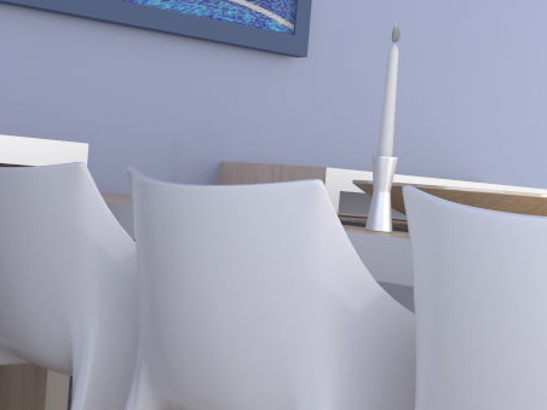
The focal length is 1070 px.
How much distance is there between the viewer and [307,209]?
4.50 ft

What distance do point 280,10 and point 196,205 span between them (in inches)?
77.5

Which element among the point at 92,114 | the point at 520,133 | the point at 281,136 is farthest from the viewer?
the point at 520,133

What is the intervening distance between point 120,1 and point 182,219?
1.59 metres

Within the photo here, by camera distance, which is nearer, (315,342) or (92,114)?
(315,342)

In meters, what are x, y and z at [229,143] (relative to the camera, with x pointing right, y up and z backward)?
(-0.14, 0.19, -3.32)

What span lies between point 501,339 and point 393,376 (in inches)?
15.0

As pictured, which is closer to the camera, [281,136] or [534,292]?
[534,292]

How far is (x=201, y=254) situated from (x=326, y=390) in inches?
9.7

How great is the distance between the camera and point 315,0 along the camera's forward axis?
3514mm

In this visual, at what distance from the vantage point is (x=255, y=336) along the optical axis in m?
1.43

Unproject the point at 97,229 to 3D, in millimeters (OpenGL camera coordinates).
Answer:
(-301, -41, -1819)

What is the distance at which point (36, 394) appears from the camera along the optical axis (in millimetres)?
2449

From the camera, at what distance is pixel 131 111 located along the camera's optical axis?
10.1ft

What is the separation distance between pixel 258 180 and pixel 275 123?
0.33 m

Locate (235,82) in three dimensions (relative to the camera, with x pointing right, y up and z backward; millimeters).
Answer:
(-118, 379, -3314)

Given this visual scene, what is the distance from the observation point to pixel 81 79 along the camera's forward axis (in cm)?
295

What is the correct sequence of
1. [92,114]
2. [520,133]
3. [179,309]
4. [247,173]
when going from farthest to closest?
[520,133]
[247,173]
[92,114]
[179,309]

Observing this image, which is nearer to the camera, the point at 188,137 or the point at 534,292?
the point at 534,292

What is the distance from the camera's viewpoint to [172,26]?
305 cm

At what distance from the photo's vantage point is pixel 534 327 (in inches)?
42.0

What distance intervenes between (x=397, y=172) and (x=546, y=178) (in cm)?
89

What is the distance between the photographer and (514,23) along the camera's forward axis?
13.8 ft
